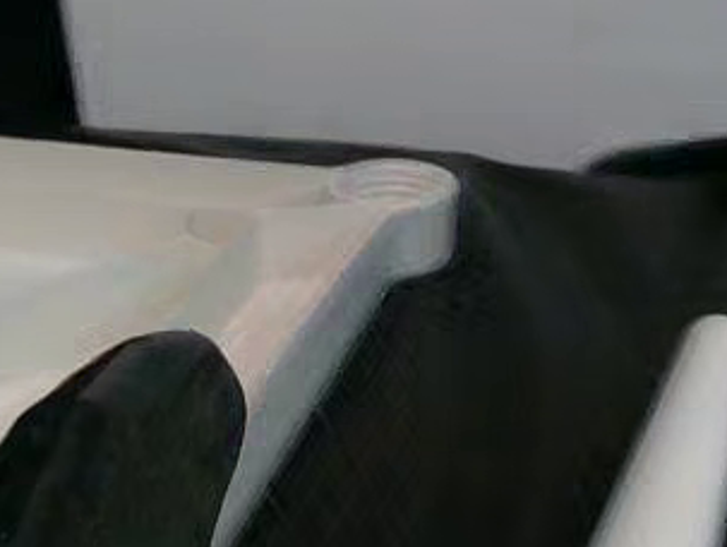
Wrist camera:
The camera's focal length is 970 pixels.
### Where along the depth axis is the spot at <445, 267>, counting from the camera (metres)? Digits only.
0.386

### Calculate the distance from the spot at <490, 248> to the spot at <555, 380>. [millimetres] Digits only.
99

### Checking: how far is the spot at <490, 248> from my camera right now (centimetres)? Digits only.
40.1

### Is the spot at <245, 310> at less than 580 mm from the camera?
Yep

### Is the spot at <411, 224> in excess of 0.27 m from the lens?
Yep

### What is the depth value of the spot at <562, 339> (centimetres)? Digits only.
33.7

